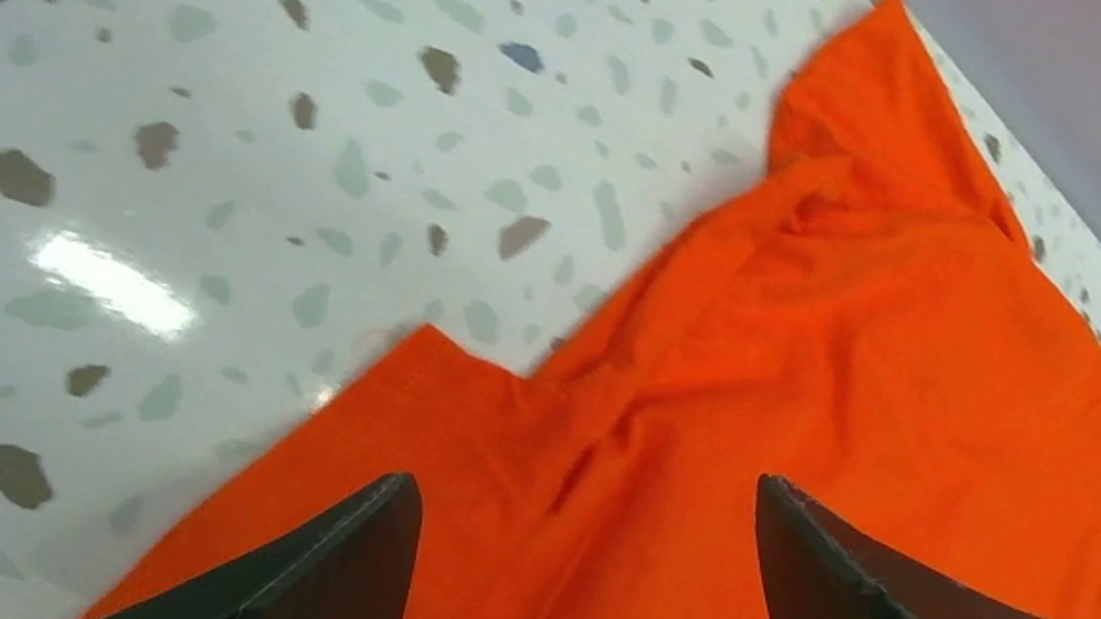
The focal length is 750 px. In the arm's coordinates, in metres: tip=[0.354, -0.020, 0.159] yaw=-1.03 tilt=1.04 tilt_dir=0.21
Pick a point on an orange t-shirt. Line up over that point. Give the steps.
Orange t-shirt: at (854, 332)
Spot straight below the gripper: (401, 472)
Error right in the image ≈ 0.236 m
Error up in the image ≈ 0.072 m
Image right, in the arm's axes = (cos(yaw), sin(yaw)) = (cos(-1.03), sin(-1.03)) = (0.515, -0.857)
Image up, in the arm's axes = (-sin(yaw), cos(yaw)) = (0.857, 0.515)
Move = error right * image right + error up * image up = 0.236 * (0.515, -0.857) + 0.072 * (0.857, 0.515) = (0.183, -0.165) m
Goal = tip + move = (0.354, -0.020) + (0.183, -0.165) = (0.537, -0.185) m
Length of the move = sqrt(0.183^2 + (-0.165)^2) = 0.246 m
Lined up already (within 0.02 m)? 0.246 >= 0.02, so no
